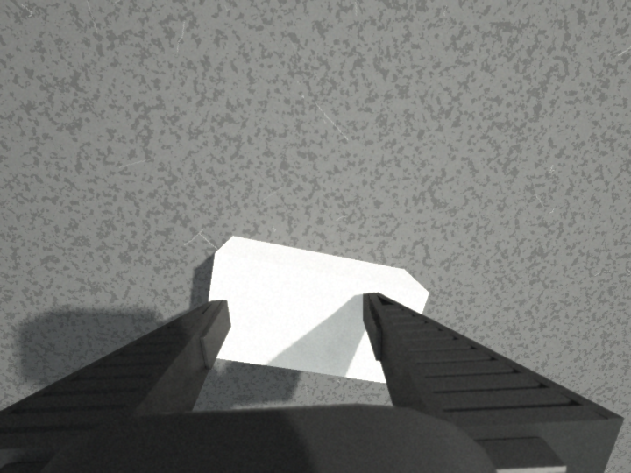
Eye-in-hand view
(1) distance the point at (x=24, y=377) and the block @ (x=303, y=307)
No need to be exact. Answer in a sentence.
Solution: As the crow flies, the point at (x=24, y=377) to the block @ (x=303, y=307) is 7 inches.
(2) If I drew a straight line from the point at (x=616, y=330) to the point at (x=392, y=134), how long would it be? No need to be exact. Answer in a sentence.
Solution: A string stretched from the point at (x=616, y=330) to the point at (x=392, y=134) would measure 8 inches.
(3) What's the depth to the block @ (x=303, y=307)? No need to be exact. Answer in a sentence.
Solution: The z-distance from the camera to the block @ (x=303, y=307) is 5 inches.
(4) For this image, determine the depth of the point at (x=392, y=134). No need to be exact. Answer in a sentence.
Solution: The camera is separated from the point at (x=392, y=134) by 5 inches.
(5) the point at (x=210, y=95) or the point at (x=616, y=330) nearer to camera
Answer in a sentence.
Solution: Of the point at (x=210, y=95) and the point at (x=616, y=330), the camera is closer to the point at (x=210, y=95).
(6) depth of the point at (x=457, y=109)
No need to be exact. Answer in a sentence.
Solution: The point at (x=457, y=109) lies at roughly 5 inches from the camera.
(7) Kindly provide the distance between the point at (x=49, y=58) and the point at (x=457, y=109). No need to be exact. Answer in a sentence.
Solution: Measured point to point, the point at (x=49, y=58) and the point at (x=457, y=109) are 7 inches apart.
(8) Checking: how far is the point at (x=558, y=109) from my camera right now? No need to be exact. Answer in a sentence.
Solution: Looking through the camera, the point at (x=558, y=109) is about 5 inches away.
